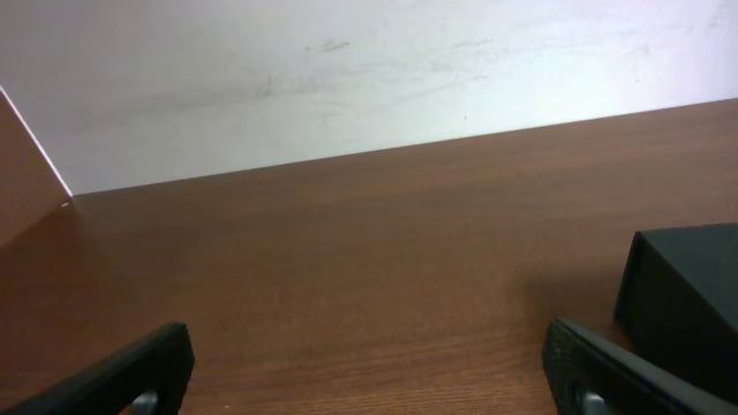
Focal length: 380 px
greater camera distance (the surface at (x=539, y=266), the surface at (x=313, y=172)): The surface at (x=313, y=172).
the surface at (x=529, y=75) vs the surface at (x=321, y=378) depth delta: 0.29 metres.
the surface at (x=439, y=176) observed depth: 0.52 metres.
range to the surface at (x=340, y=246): 0.41 metres.
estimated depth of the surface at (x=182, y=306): 0.37 metres.
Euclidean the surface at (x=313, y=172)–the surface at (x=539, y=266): 0.36 metres.
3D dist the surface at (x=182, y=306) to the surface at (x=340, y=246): 0.17 metres.
